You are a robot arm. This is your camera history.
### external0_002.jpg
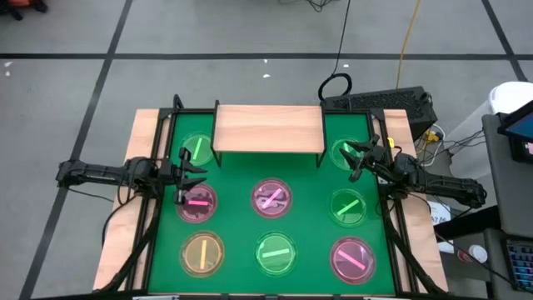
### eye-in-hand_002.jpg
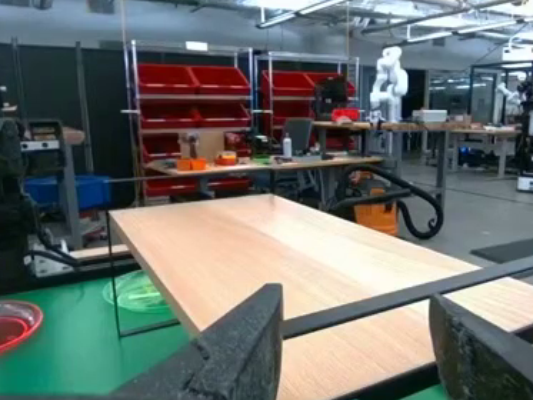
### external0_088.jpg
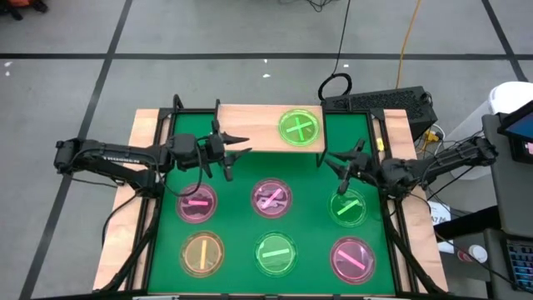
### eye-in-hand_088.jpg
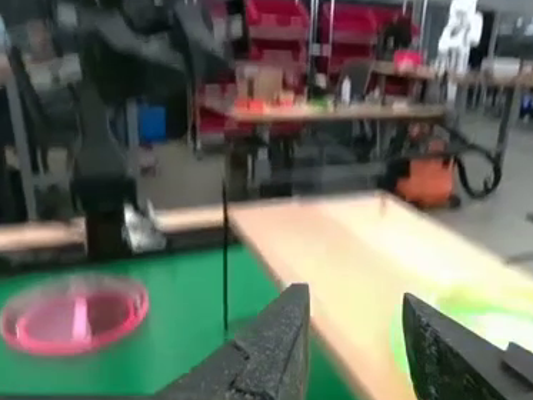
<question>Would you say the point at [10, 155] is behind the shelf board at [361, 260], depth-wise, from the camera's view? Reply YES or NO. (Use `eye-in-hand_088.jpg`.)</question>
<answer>YES.</answer>
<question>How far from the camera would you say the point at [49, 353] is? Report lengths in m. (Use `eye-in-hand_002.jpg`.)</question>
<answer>Approx. 0.50m.</answer>
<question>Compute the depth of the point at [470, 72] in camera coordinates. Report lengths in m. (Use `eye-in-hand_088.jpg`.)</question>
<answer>Approx. 3.33m.</answer>
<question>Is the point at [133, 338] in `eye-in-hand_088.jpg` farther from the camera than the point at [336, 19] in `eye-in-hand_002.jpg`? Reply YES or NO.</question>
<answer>NO.</answer>
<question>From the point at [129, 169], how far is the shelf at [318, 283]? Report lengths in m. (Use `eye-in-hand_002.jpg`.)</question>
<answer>Approx. 4.16m.</answer>
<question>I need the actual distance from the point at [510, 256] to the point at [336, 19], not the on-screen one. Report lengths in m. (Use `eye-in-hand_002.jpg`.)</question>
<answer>Approx. 3.49m.</answer>
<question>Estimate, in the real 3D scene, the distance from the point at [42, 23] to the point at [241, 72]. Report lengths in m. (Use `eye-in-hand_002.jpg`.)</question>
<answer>Approx. 1.92m.</answer>
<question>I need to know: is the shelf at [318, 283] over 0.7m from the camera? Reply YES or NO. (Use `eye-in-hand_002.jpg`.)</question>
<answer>NO.</answer>
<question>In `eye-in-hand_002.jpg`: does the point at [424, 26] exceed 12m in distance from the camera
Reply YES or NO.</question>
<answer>NO.</answer>
